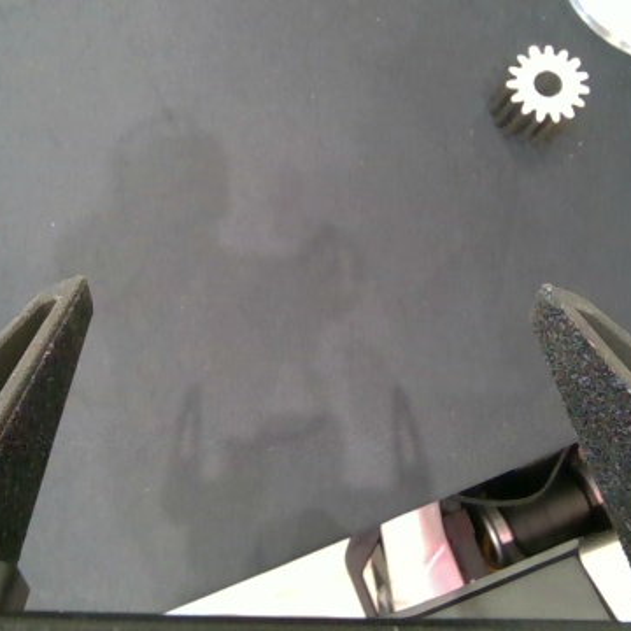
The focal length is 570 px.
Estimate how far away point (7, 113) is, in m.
0.323
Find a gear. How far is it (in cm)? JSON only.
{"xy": [535, 104], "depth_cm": 29.2}
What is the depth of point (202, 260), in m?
0.311
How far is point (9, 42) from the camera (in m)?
0.328
